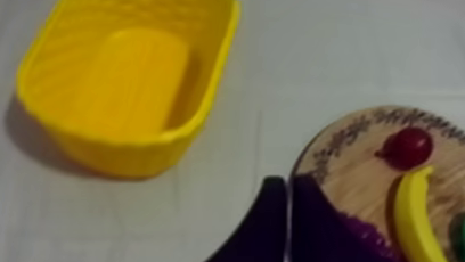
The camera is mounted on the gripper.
Prompt: Give an estimate of the distance between the banana at (422, 251) and the basket at (119, 76). Answer in cm.
Response: 40.3 centimetres

Prompt: In the real world, how wide is the small red fruit at (408, 145)? Answer in cm.
Response: 5.9 centimetres

Prompt: How far back from the lens is the small red fruit at (408, 145)? Answer in cm.
Response: 51.6 centimetres

